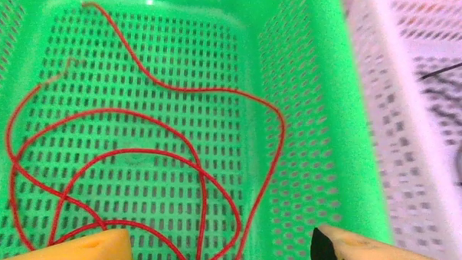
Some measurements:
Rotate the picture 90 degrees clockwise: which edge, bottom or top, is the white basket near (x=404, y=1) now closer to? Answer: Bottom.
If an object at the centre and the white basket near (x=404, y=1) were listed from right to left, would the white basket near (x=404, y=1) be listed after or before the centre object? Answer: Before.
